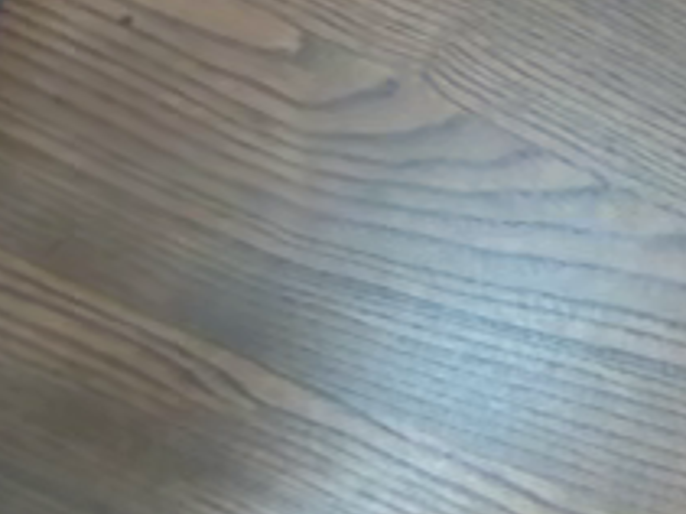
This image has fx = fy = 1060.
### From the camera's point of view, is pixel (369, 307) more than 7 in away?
yes

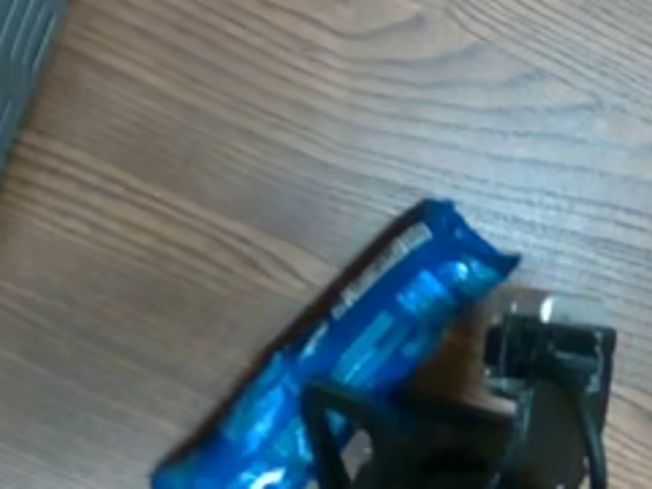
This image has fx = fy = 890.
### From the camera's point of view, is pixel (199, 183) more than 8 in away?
yes

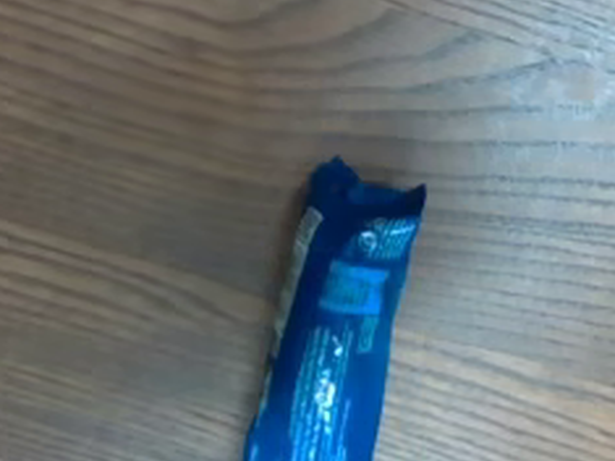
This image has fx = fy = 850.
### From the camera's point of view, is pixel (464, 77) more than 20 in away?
no

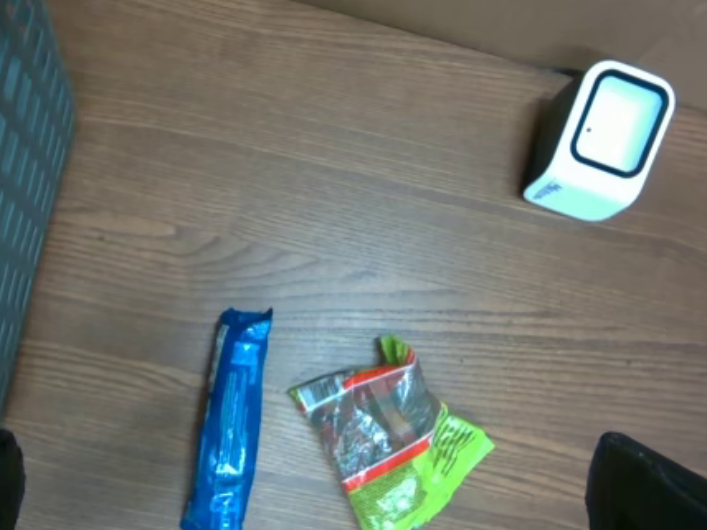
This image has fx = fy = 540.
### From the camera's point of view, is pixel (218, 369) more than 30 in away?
no

